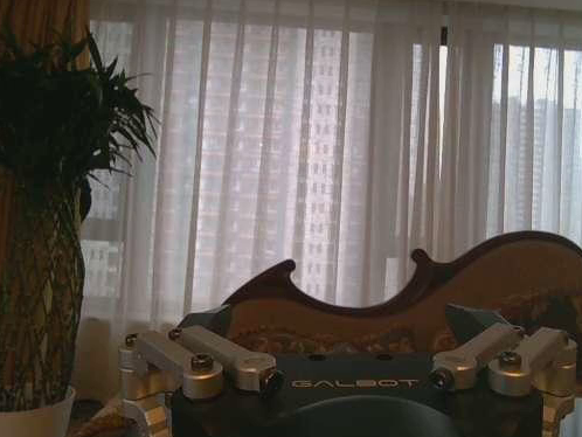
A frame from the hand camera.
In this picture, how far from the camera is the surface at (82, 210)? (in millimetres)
2025 mm.
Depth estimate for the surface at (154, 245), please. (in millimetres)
2551 mm.
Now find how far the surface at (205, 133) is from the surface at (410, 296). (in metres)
1.413 m.
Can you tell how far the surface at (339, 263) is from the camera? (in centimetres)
254.1 cm.
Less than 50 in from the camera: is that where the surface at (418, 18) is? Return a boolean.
False
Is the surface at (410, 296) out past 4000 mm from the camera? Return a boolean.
False
